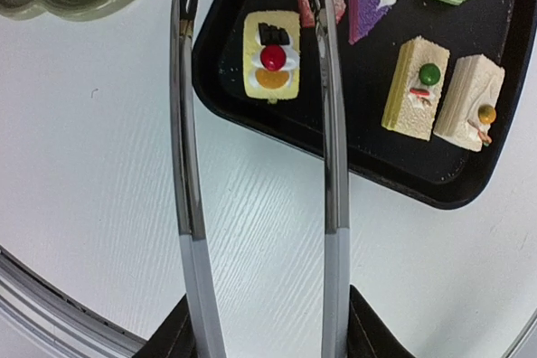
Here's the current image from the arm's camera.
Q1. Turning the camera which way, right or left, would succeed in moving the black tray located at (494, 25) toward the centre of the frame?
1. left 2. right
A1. 2. right

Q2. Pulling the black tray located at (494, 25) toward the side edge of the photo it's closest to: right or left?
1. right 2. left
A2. 1. right

